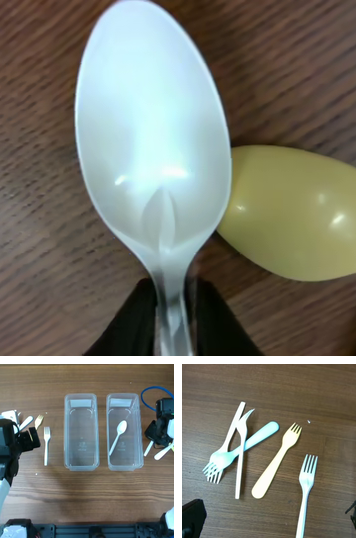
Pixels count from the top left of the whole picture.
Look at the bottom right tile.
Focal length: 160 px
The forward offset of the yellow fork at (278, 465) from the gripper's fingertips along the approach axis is 0.173 metres.
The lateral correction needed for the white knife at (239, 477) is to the left.
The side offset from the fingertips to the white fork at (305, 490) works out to 0.044 metres right.
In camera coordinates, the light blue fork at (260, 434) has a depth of 0.294 metres.
